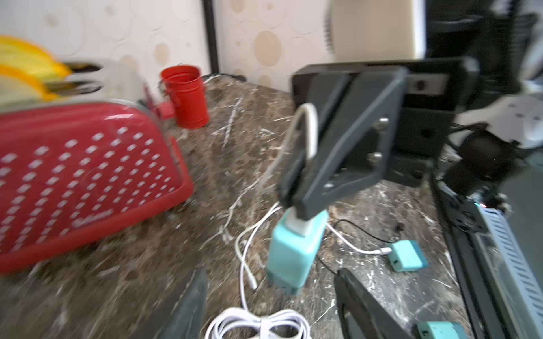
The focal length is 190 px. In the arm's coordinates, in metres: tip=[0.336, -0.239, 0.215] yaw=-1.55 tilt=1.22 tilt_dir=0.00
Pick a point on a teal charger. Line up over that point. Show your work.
Teal charger: pixel (290, 258)
Where the gripper would land: (261, 325)
Error right in the image ≈ 0.012 m
Error up in the image ≈ 0.011 m
Image right, in the arm's axes = (cos(yaw), sin(yaw)) = (cos(-1.55), sin(-1.55)) = (0.021, -1.000)
Image up, in the arm's axes = (-sin(yaw), cos(yaw)) = (1.000, 0.021)
Move = error right · image right + error up · image up = 0.012 · (0.021, -1.000) + 0.011 · (1.000, 0.021) = (0.011, -0.012) m
Target = tip + move = (0.336, -0.239) + (0.011, -0.012) = (0.347, -0.251) m
Distance to move = √(0.011² + (-0.012)²) = 0.016 m
Lined up to begin with (within 0.02 m)? 0.016 < 0.02, so yes
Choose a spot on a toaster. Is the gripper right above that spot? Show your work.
Toaster: pixel (88, 175)
Where the gripper would land: (261, 325)
Error right in the image ≈ -0.218 m
Error up in the image ≈ 0.126 m
Image right, in the arm's axes = (cos(yaw), sin(yaw)) = (cos(-1.55), sin(-1.55)) = (0.021, -1.000)
Image up, in the arm's axes = (-sin(yaw), cos(yaw)) = (1.000, 0.021)
Move = error right · image right + error up · image up = -0.218 · (0.021, -1.000) + 0.126 · (1.000, 0.021) = (0.121, 0.221) m
Target = tip + move = (0.336, -0.239) + (0.121, 0.221) = (0.457, -0.018) m
Distance to move = √(0.121² + 0.221²) = 0.252 m
Lined up (within 0.02 m)? 0.252 ≥ 0.02, so no
